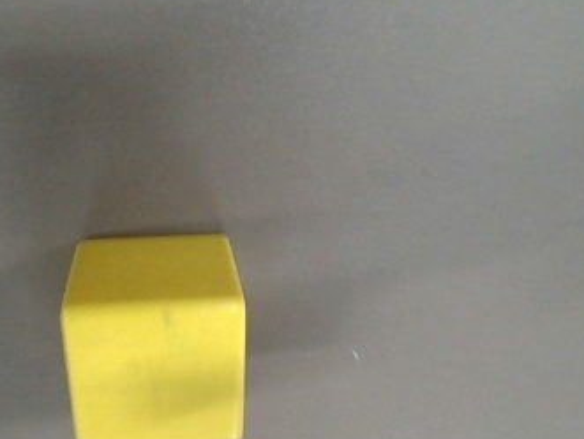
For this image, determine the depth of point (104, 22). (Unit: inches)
about 7.9 inches

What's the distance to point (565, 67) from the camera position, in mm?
about 232 millimetres

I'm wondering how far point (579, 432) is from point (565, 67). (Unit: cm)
about 15.0 centimetres

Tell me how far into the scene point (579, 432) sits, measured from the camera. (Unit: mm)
about 290 millimetres

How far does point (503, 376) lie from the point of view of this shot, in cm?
about 27.3 centimetres

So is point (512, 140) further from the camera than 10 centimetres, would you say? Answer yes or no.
yes

